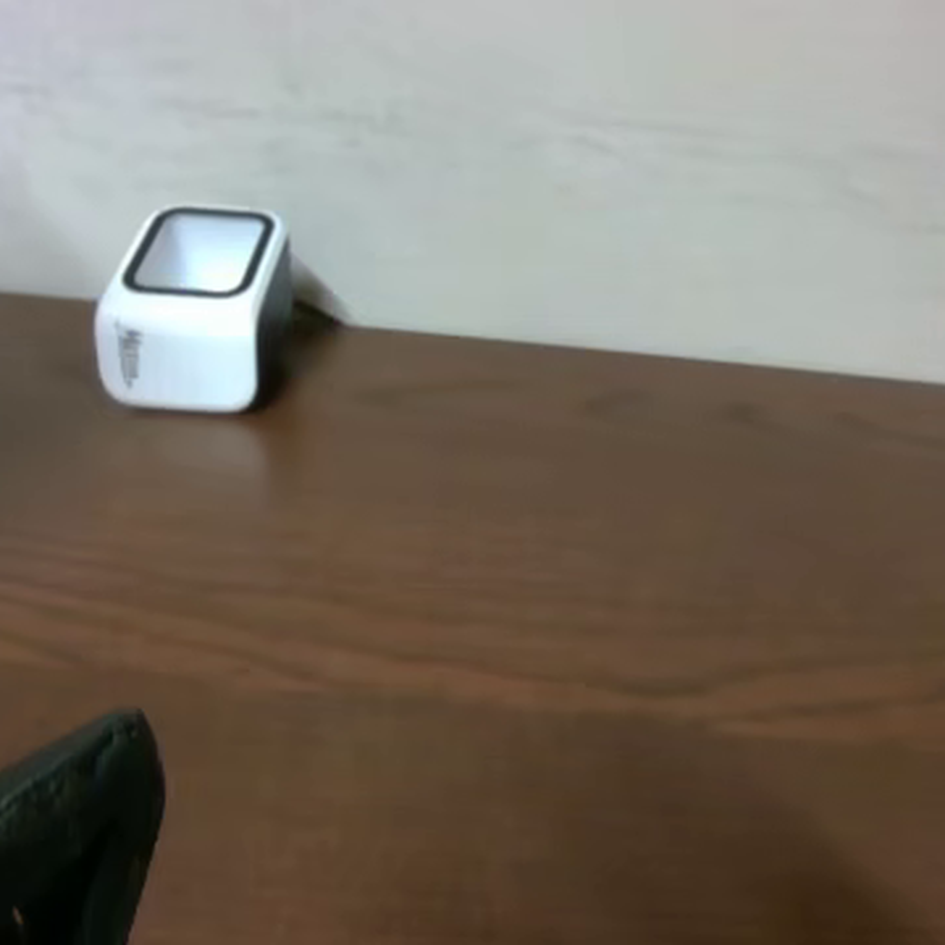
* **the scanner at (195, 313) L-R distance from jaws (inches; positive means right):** -8
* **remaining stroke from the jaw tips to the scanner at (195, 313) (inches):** 15
